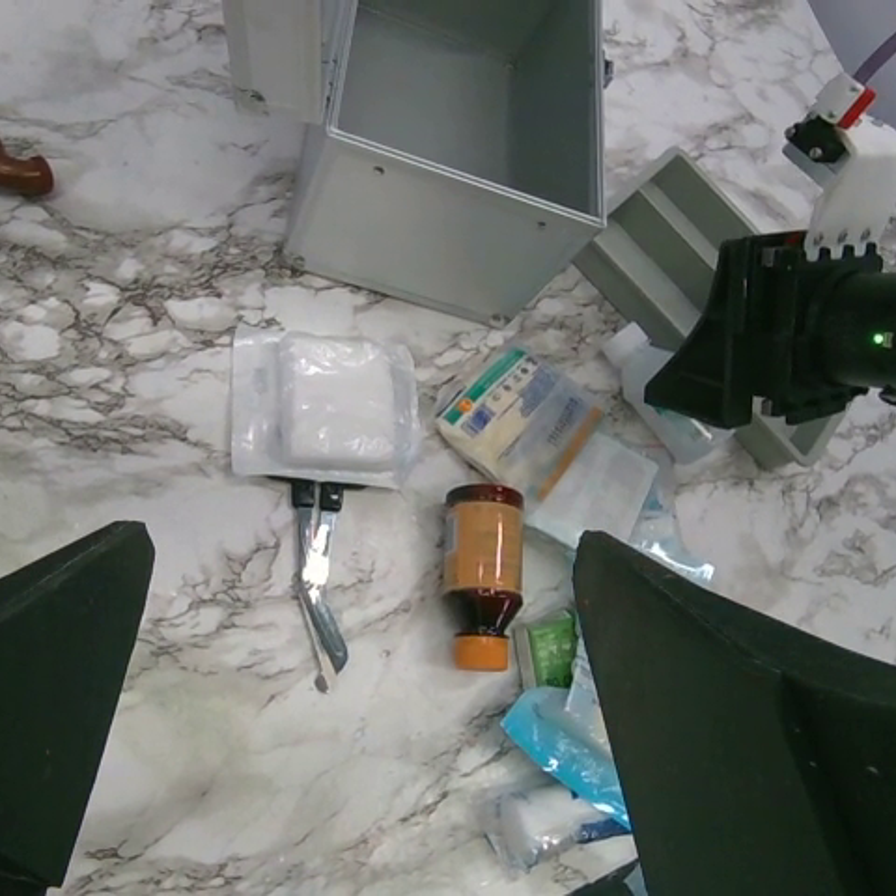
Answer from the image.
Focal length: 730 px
Operator: What's the along-axis gap between the gripper tips and the brown bottle located at (482, 564) in millimetres? No need to be exact. Reply in plain English.
Robot: 126 mm more.
Operator: What's the lateral misalignment of the brown bottle located at (482, 564) relative to the jaws in millimetres? No need to be exact. Reply in plain English.
Robot: It comes to 58 mm right.
Operator: How far in the gripper's pointing direction does the white bottle located at (689, 439) lie beyond the fingertips in millimetres? No need to be exact. Reply in plain English.
Robot: 236 mm from the fingertips.
Operator: Test item: indicate whether the white bottle located at (689, 439) is located left or right of the gripper. Reply in plain English.
Robot: right
